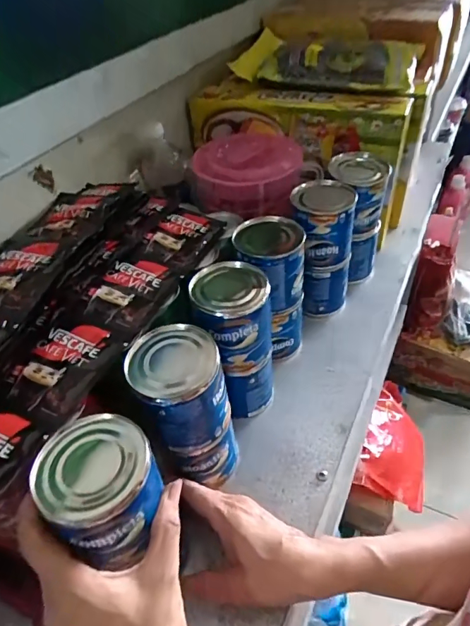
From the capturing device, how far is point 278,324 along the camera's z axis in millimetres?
470

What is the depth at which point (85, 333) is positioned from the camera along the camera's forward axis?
0.35m

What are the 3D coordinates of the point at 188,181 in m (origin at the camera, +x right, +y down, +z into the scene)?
(-0.061, -0.173, 0.557)

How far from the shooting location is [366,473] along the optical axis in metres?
0.94

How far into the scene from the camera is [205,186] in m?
0.54

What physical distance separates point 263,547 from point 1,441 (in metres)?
0.20

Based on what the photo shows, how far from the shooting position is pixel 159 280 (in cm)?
40.0

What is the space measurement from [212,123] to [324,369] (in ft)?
1.26

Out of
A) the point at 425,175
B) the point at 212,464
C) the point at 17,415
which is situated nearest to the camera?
the point at 17,415

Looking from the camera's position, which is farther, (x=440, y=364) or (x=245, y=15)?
(x=440, y=364)

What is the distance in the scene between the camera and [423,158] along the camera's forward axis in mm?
843

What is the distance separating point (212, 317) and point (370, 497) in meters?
0.82

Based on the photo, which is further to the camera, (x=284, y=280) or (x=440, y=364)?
(x=440, y=364)

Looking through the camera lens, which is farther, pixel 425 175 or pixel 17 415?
pixel 425 175

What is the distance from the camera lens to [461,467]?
4.695 ft

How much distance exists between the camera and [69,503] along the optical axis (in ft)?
0.82

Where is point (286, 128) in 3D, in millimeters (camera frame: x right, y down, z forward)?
(72, -255, 588)

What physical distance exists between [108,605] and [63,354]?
18.0 cm

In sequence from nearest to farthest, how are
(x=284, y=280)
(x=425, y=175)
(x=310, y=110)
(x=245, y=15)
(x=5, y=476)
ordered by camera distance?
(x=5, y=476) < (x=284, y=280) < (x=310, y=110) < (x=245, y=15) < (x=425, y=175)

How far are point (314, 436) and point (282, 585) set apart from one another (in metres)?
0.16

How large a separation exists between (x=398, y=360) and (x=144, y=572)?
138.6cm

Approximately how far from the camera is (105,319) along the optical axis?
372mm

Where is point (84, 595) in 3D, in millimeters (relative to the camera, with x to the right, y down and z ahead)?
(-84, 157, 237)
